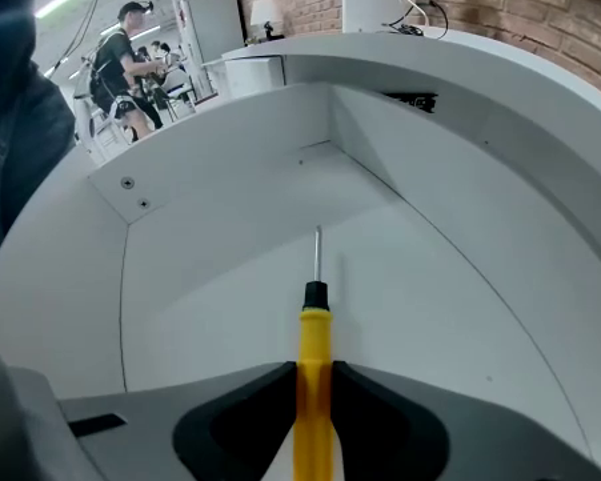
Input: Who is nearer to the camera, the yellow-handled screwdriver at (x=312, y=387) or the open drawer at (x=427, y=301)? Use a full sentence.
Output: Out of the yellow-handled screwdriver at (x=312, y=387) and the open drawer at (x=427, y=301), closest to the camera is the yellow-handled screwdriver.
